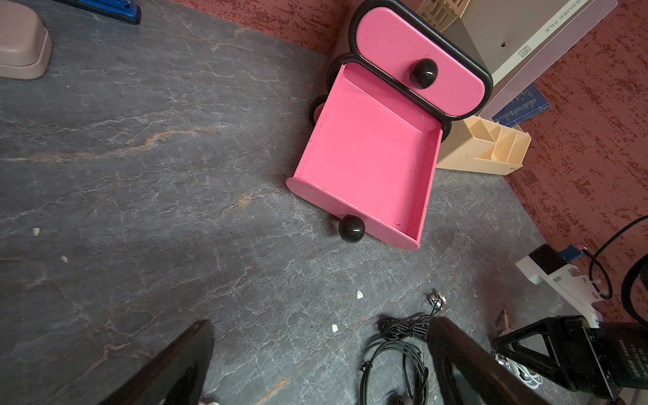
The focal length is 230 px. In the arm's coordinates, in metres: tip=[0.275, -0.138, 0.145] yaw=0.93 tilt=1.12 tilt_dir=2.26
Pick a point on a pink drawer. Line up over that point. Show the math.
Pink drawer: pixel (368, 158)
Going straight down, the gripper lands at: (252, 349)
Error right in the image ≈ 0.111 m
Error up in the image ≈ 0.209 m
Image right, in the arm's axes = (cos(yaw), sin(yaw)) = (cos(0.93), sin(0.93)) = (0.598, 0.802)
Image up, in the arm's axes = (-sin(yaw), cos(yaw)) = (-0.802, 0.598)
Move = error right × image right + error up × image up = 0.111 × (0.598, 0.802) + 0.209 × (-0.802, 0.598) = (-0.101, 0.214) m
Goal = tip + move = (0.275, -0.138) + (-0.101, 0.214) = (0.174, 0.076) m
Length of the move = √((-0.101)² + 0.214²) = 0.237 m
Lined up already (within 0.02 m)? 0.237 ≥ 0.02, so no
